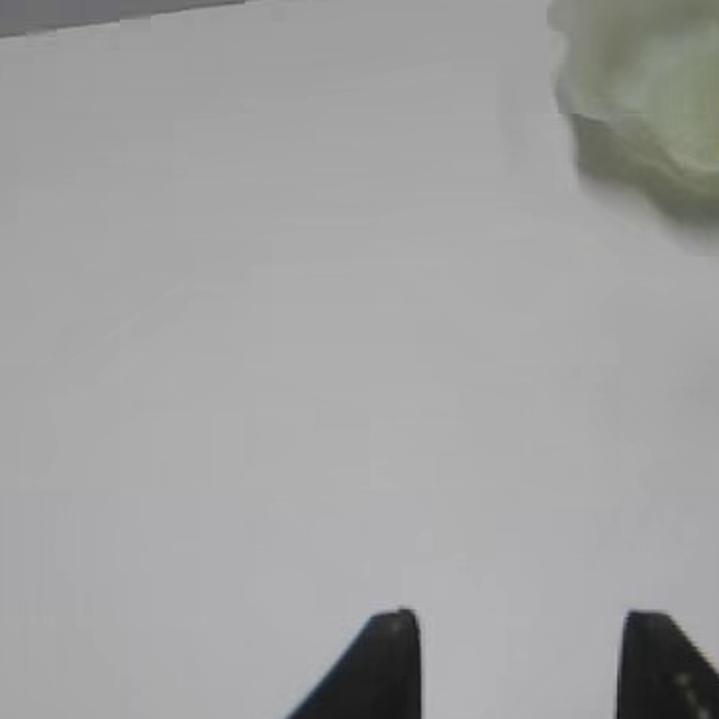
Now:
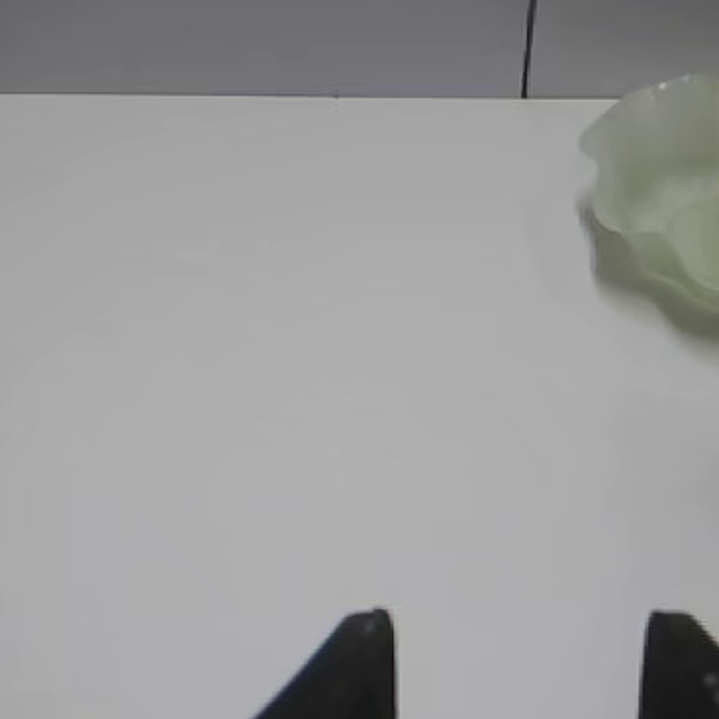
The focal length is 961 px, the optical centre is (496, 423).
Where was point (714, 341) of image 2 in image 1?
[709, 226]
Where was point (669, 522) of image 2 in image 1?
[666, 439]
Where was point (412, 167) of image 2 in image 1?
[368, 64]
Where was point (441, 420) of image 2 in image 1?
[416, 352]
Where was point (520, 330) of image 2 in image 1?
[495, 239]
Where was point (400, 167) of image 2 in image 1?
[355, 66]
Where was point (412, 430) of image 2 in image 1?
[386, 367]
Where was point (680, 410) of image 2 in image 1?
[675, 311]
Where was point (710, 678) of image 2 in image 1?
on the gripper
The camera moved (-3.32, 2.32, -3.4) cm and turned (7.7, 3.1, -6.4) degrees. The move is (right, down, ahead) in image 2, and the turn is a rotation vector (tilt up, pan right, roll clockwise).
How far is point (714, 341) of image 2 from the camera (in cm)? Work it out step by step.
Same point in image 1: (709, 226)
Lens distortion: small
Corrected for the turn = (709, 226) rotated by (-7.7, -3.1, 6.4) degrees = (665, 380)
Parallax in x = 665 - 714 = -49 px
Pixels from centre = 665 - 496 = 169 px
Depth = (focal length * move right - pixels from centre * move ahead) / parallax = (961 * (-3.32) - 169 * (-3.4)) / (-49) = (-3190.52 - (-574.6)) / (-49) = -2615.92 / (-49) = 53.4 cm
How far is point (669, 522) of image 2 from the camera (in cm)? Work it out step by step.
Same point in image 1: (666, 439)
Lens distortion: small
Corrected for the turn = (666, 439) rotated by (-7.7, -3.1, 6.4) degrees = (605, 585)
Parallax in x = 605 - 669 = -64 px
Pixels from centre = 605 - 496 = 109 px
Depth = (focal length * move right - pixels from centre * move ahead) / parallax = (961 * (-3.32) - 109 * (-3.4)) / (-64) = (-3190.52 - (-370.6)) / (-64) = -2819.92 / (-64) = 44.1 cm
